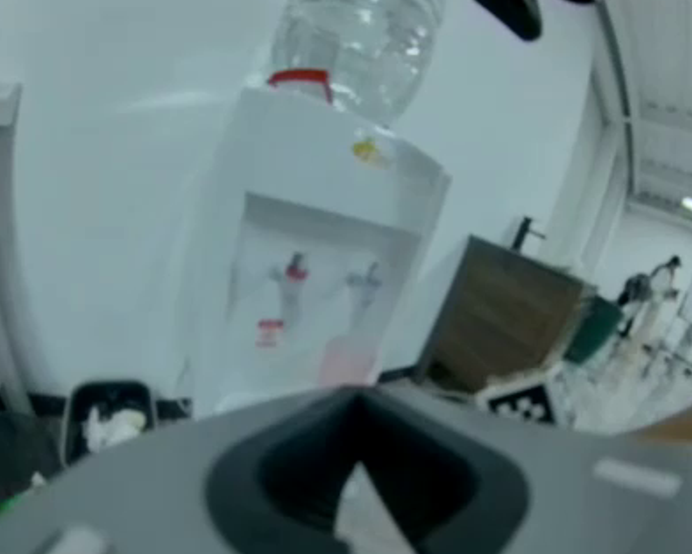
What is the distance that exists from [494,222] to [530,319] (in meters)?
0.465

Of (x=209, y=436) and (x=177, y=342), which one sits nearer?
(x=209, y=436)

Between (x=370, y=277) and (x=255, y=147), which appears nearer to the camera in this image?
(x=255, y=147)

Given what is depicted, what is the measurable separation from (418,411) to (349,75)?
1.202 feet

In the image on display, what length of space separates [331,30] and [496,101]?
2.714 ft

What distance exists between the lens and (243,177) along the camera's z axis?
0.210m

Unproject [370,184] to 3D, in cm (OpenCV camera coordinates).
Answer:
(2.6, -9.6, 26.7)

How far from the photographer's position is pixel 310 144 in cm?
22.0

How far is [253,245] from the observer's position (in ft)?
0.890

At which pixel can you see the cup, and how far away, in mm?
(344, 365), 436 mm

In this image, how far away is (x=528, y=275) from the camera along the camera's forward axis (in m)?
0.794

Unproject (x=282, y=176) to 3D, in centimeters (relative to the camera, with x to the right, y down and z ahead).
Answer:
(-5.7, -8.8, 22.2)

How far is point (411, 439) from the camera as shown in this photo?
77 millimetres

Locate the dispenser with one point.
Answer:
[312,269]

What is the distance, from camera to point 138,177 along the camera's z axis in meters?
0.402

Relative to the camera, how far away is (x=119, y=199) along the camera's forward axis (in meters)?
0.398

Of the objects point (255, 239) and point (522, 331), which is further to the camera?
point (522, 331)

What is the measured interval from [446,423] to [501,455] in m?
0.022

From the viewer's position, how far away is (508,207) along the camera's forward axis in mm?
1067
